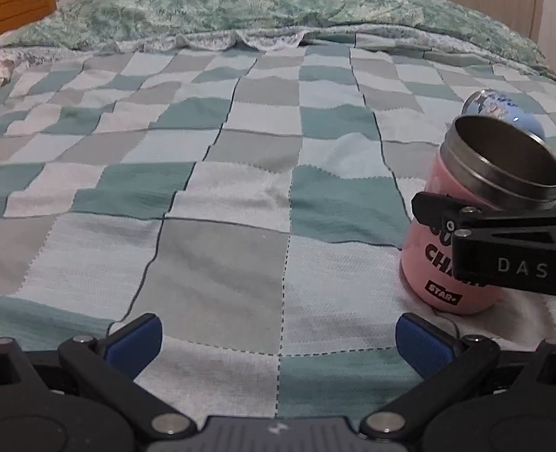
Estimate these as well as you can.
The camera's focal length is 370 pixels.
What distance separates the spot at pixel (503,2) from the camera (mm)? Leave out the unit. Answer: 1627
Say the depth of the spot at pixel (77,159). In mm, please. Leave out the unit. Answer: 386
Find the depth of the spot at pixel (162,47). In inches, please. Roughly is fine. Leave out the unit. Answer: 32
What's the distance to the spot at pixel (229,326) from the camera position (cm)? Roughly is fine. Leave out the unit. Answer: 21
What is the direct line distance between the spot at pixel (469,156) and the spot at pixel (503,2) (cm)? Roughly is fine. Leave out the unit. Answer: 236
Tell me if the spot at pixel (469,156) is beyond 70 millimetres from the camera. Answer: yes
